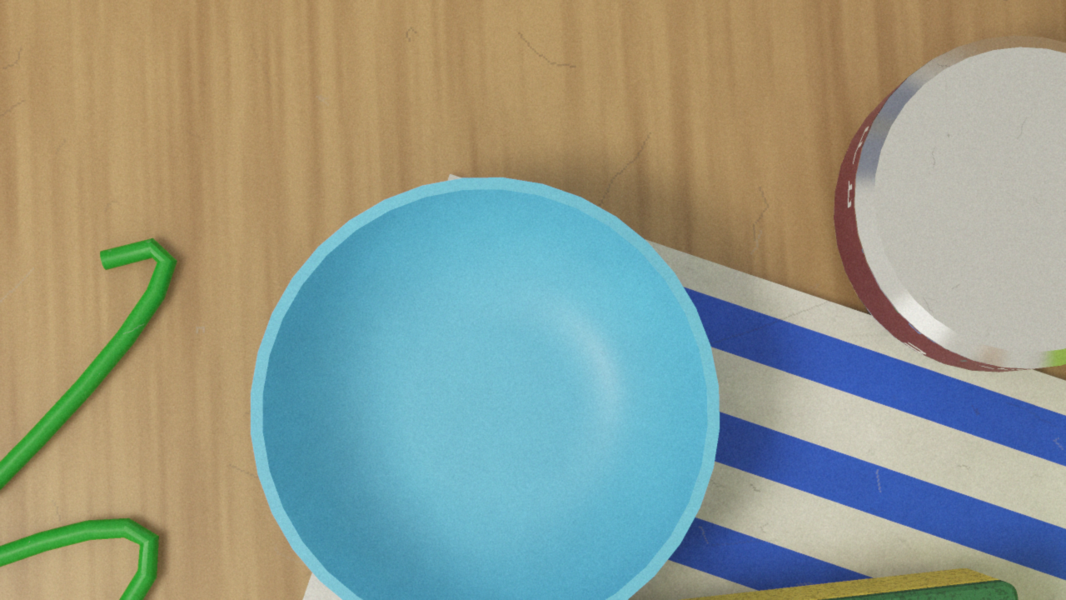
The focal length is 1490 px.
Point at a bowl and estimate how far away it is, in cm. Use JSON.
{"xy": [485, 401], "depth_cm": 40.1}
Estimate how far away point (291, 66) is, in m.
0.415
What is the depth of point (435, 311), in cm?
40.3
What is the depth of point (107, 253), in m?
0.405
